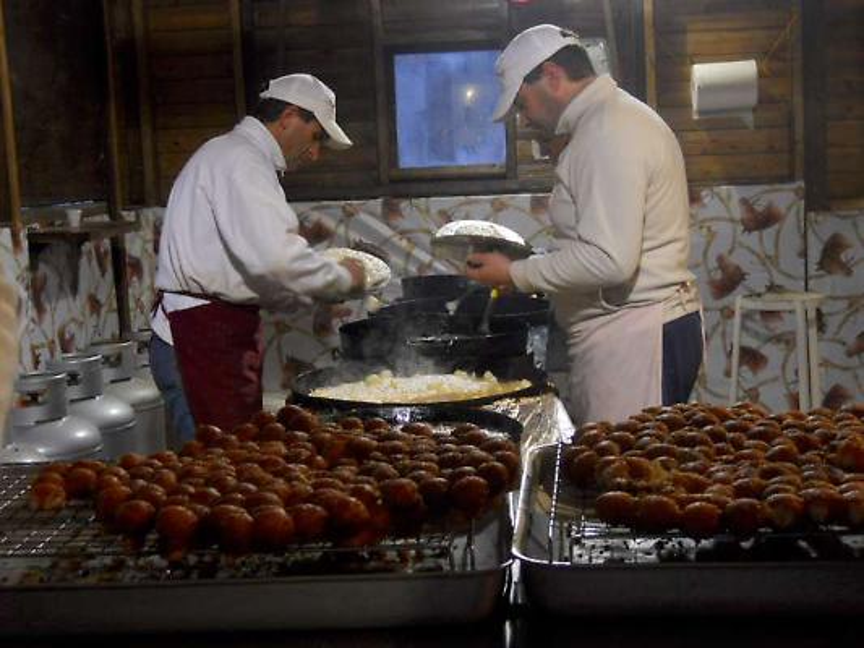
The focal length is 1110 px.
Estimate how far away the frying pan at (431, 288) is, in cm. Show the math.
Edges: (401, 286), (470, 286)
Physical size ≈ 31.9 cm
Size in pixels = 470 - 401 = 69 px
Distance from the camera = focal length · physical size / size in pixels = 1110 · 31.9 / 69 = 513.2 cm
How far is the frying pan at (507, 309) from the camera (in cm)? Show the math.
Edges: (455, 310), (549, 312)
Physical size ≈ 37.8 cm
Size in pixels = √((549 - 455)² + (312 - 310)²) = 94 px
Distance from the camera = focal length · physical size / size in pixels = 1110 · 37.8 / 94 = 446.4 cm
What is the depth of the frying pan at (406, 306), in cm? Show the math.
Edges: (372, 312), (448, 308)
Physical size ≈ 31.4 cm
Size in pixels = √((448 - 372)² + (312 - 308)²) = 76 px
Distance from the camera = focal length · physical size / size in pixels = 1110 · 31.4 / 76 = 458.6 cm
